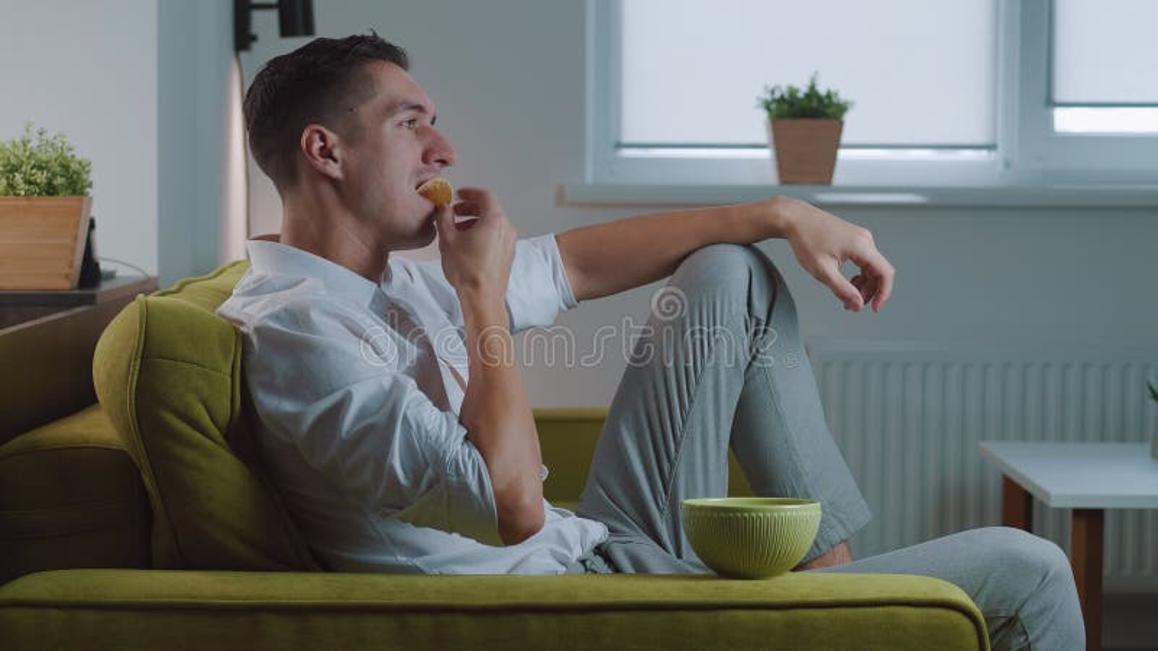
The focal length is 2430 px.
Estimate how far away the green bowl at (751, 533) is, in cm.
252.9
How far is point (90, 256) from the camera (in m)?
3.260
